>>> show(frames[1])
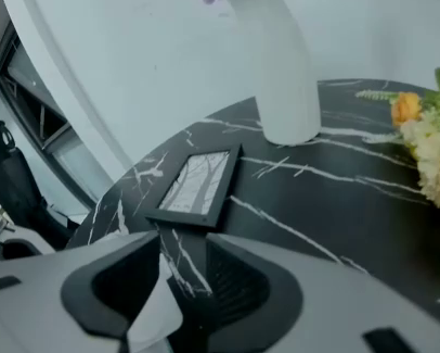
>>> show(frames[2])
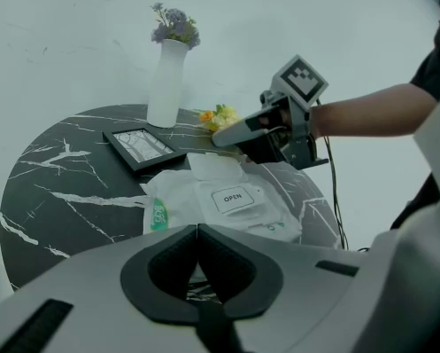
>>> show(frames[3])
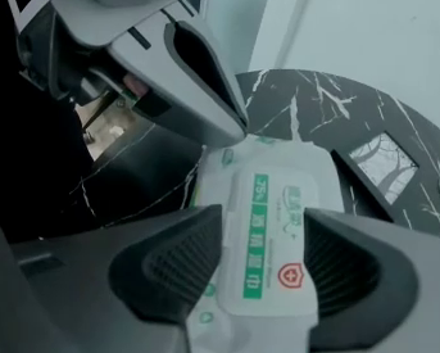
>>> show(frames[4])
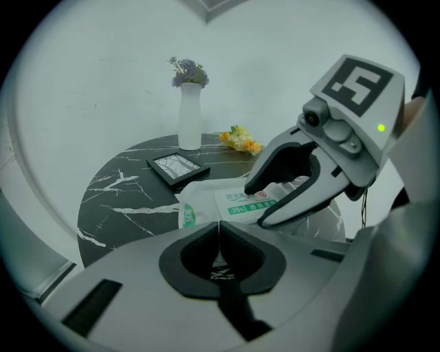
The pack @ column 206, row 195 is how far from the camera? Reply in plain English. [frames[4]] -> The camera is 140 mm from the pack @ column 206, row 195.
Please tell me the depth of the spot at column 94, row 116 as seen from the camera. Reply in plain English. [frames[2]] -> 259 mm from the camera.
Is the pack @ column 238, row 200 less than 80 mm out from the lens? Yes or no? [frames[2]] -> no
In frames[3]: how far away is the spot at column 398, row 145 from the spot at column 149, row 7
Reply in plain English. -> Looks like 371 mm.
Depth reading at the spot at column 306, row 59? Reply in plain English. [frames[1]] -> 171 mm, roughly.
